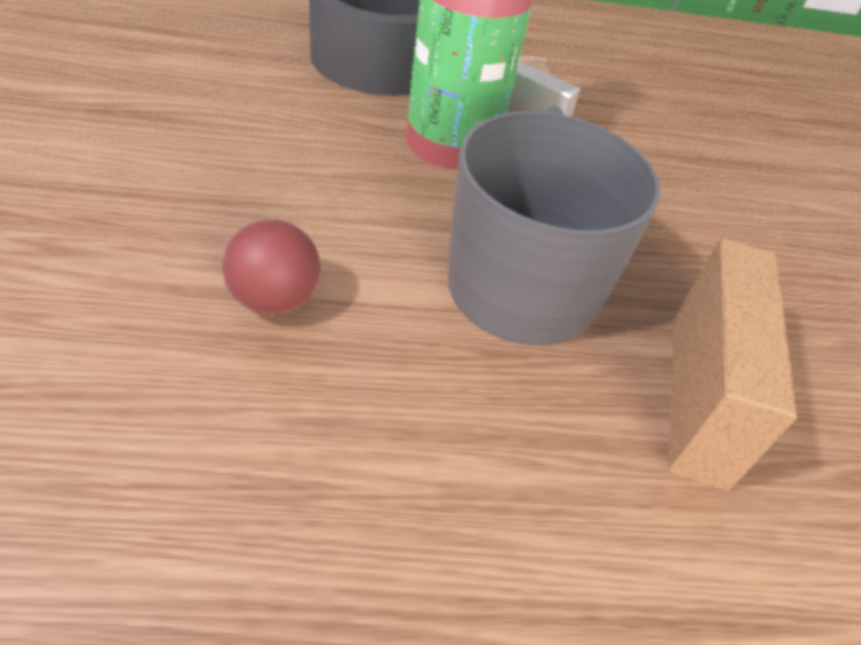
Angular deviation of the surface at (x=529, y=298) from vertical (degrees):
4°
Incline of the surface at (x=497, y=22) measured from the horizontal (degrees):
89°
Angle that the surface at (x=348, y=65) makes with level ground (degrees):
90°
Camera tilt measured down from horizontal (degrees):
49°
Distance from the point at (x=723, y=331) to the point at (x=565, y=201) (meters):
0.109 m
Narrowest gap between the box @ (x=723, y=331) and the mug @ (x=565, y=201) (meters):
0.033 m
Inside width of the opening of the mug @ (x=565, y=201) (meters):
0.078 m
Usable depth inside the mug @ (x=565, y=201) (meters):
0.068 m
